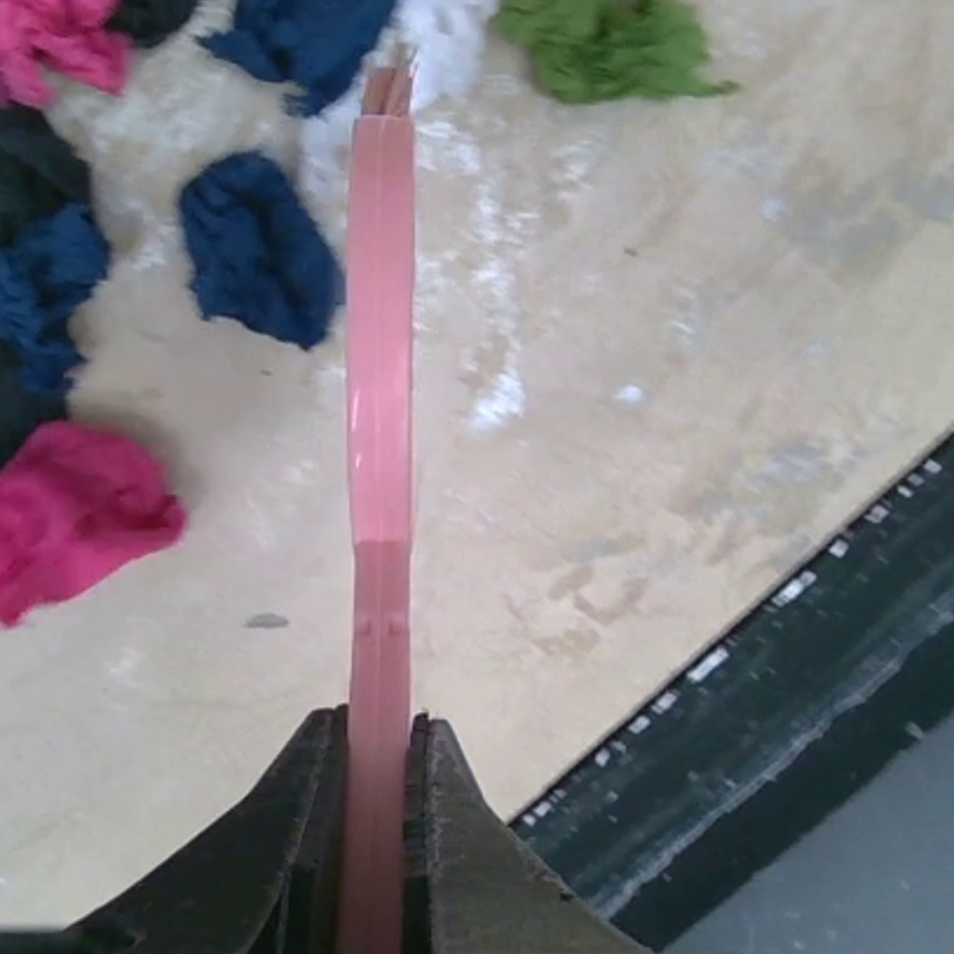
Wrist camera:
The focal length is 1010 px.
[request] For a 2.3 cm opening, is the dark blue scrap at (263, 261) narrow enough? Yes or no?
[reply] No
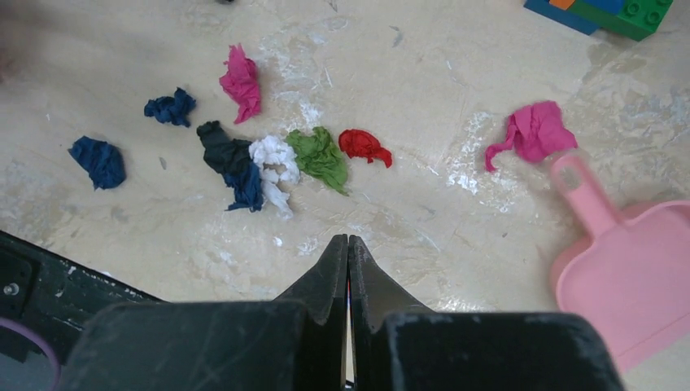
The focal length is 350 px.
[request] For a 6 cm opening, is the handle narrow enough? Yes or no?
[reply] Yes
